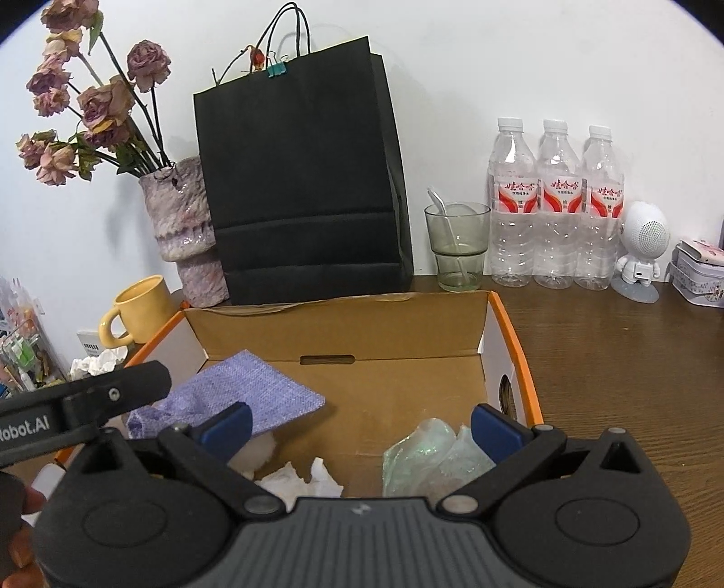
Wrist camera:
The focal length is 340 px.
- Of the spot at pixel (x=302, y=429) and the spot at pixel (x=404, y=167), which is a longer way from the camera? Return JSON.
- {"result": "spot at pixel (x=404, y=167)"}
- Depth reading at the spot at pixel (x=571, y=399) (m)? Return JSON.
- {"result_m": 0.248}
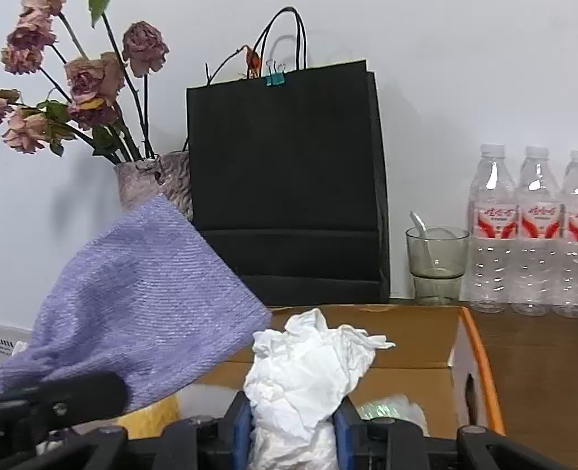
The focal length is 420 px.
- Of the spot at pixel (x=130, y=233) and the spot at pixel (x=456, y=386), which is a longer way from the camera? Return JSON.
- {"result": "spot at pixel (x=456, y=386)"}
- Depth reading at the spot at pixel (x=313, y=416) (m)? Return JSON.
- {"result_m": 0.117}
